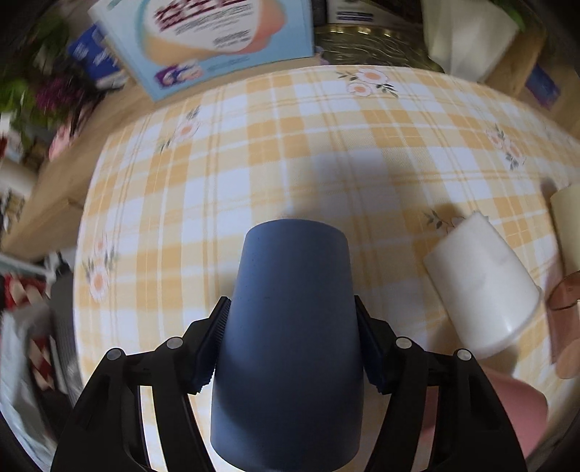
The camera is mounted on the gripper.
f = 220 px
Between the spot at pixel x=165, y=70 and the spot at pixel x=451, y=328, the nearer to the camera turns out to be the spot at pixel x=451, y=328.
The estimated depth of the spot at pixel x=426, y=292 from the camera is 4.9 inches.
The z-distance from the camera to the spot at pixel x=472, y=217 is 3.5 inches.
A string stretched from the spot at pixel x=472, y=217 to the spot at pixel x=215, y=240 would measure 6.5 inches.
